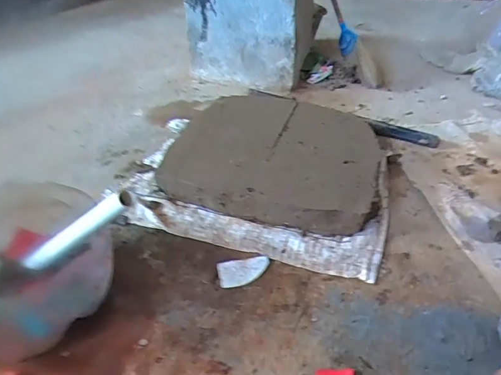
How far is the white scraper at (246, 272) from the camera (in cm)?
64.5
